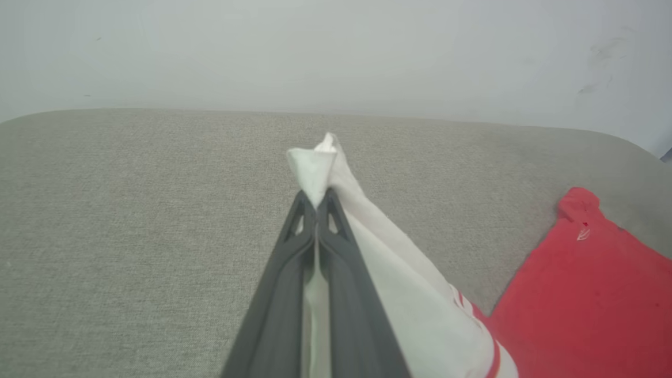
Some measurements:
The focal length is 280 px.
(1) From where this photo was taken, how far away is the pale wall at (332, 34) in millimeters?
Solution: 513 millimeters
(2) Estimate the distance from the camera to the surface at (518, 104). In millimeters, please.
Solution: 678 millimeters
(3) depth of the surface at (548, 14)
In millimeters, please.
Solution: 538 millimeters
